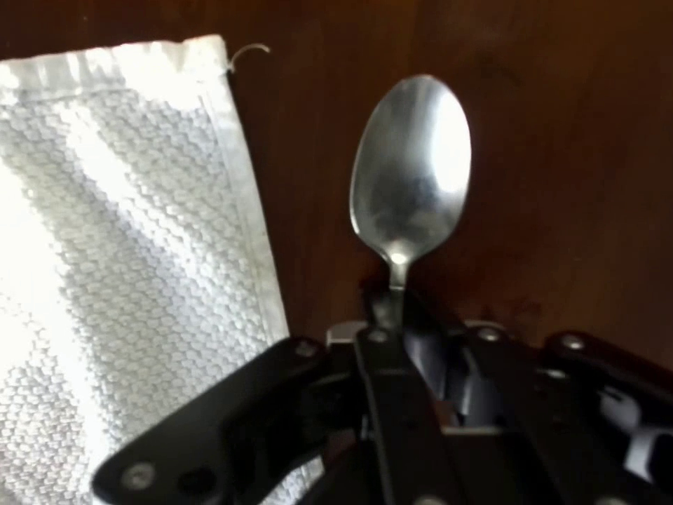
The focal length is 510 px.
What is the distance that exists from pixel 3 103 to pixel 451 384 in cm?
15.5

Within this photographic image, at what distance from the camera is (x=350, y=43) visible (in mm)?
151

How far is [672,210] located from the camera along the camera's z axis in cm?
16.2

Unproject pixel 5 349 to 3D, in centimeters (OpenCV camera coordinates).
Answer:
(-12.1, 3.6, 18.1)

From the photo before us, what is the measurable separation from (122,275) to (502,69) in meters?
0.136

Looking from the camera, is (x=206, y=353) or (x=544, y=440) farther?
(x=206, y=353)

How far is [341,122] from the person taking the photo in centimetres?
15.8

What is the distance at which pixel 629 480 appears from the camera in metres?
0.076

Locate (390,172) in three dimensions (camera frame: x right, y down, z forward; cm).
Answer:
(1.6, -2.4, 15.7)

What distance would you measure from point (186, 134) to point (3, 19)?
6.5 centimetres

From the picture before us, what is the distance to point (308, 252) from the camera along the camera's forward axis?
17.1 cm

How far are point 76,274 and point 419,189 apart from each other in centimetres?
11.5

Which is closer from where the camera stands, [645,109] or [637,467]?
[637,467]

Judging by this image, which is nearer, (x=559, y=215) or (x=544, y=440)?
(x=544, y=440)

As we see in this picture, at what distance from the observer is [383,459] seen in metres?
0.079

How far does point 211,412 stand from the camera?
0.318 feet

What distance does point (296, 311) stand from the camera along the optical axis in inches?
6.99

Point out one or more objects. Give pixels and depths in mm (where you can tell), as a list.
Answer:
- towel (161, 225): 161 mm
- loose thread (247, 48)
- spoon (411, 165): 155 mm
- bare table (568, 174): 160 mm
